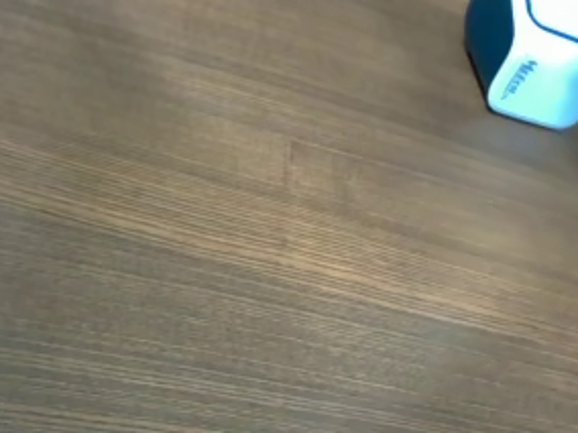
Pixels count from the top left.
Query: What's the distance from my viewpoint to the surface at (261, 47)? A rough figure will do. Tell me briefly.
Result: About 438 mm.
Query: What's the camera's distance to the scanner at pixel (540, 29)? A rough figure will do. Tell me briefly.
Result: I'd say 467 mm.
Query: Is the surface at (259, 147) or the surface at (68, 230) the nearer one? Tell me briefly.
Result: The surface at (68, 230) sits closer.
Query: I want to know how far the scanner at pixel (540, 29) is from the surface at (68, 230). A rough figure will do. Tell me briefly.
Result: Approximately 354 mm.
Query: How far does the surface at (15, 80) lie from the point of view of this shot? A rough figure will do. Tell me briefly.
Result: About 337 mm from the camera.
